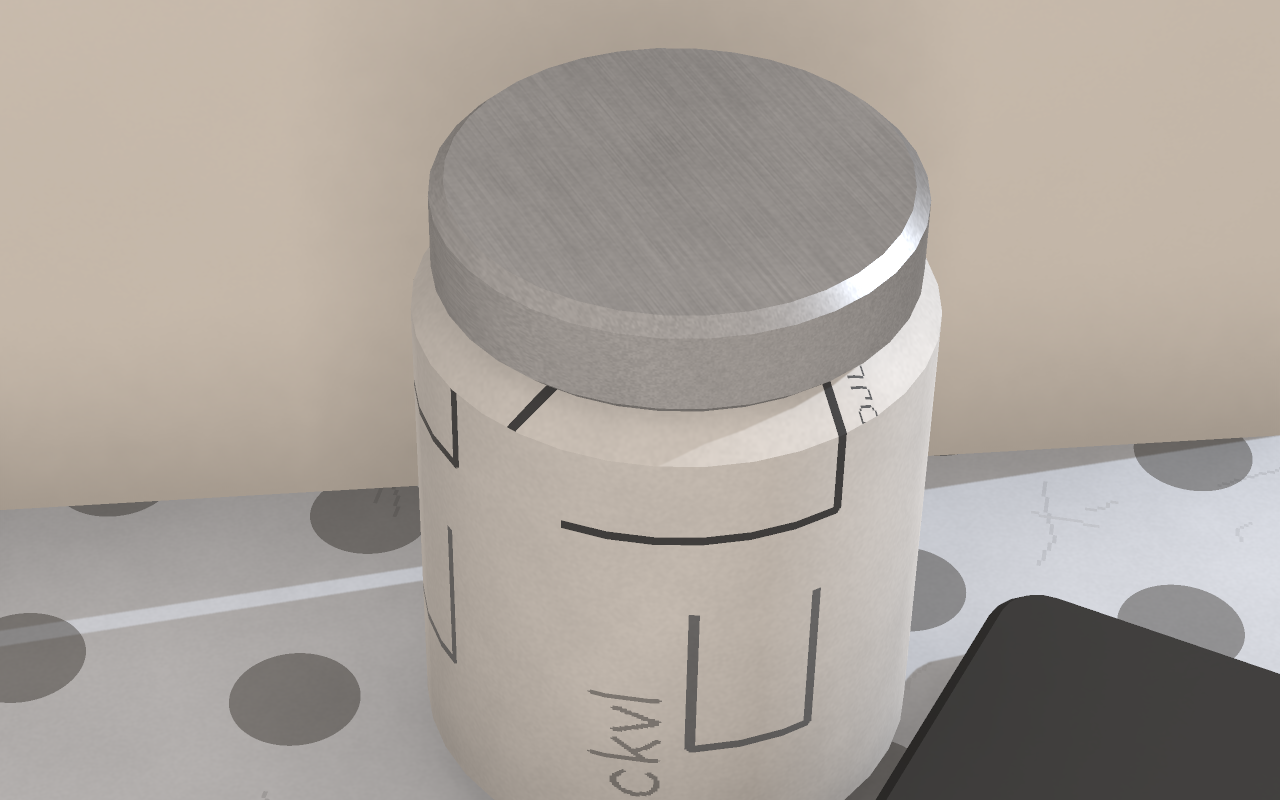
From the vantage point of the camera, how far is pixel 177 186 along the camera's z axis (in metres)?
0.430

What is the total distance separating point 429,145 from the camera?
430 mm

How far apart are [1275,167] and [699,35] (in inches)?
3.80

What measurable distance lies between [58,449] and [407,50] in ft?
0.304

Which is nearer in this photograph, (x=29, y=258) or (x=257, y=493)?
(x=29, y=258)

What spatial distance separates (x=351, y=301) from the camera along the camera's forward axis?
1.465 ft

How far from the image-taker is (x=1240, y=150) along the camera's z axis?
0.447m

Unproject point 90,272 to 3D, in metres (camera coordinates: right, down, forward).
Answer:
(-0.084, -0.020, 0.438)

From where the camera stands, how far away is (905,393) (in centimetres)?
36.9

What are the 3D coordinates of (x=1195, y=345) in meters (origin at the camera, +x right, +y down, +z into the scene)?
(0.091, -0.009, 0.471)

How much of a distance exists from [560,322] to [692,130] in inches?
1.68

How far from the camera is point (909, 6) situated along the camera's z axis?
42.4 centimetres

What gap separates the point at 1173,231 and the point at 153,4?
0.164 meters

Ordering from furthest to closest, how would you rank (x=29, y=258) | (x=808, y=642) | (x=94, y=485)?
1. (x=94, y=485)
2. (x=29, y=258)
3. (x=808, y=642)

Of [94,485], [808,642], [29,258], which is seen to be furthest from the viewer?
[94,485]

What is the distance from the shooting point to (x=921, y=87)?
433 millimetres

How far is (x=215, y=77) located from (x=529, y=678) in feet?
0.335

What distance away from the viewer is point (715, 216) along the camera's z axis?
36.5 centimetres

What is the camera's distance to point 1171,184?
0.449m

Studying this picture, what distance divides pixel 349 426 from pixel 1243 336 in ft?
0.483

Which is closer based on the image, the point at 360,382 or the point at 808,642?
the point at 808,642

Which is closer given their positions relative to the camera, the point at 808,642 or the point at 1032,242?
the point at 808,642

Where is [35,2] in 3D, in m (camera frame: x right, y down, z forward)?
(-0.086, -0.057, 0.408)
